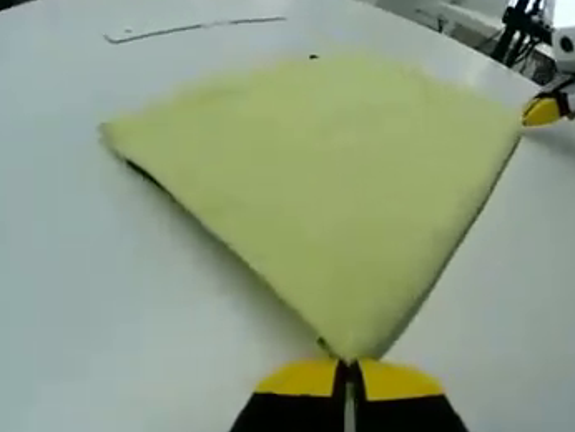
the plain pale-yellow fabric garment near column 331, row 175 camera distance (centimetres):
20
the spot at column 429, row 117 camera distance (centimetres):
29
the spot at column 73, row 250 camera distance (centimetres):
15
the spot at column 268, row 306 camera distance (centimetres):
15
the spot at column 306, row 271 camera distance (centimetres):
15
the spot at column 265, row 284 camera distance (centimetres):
15
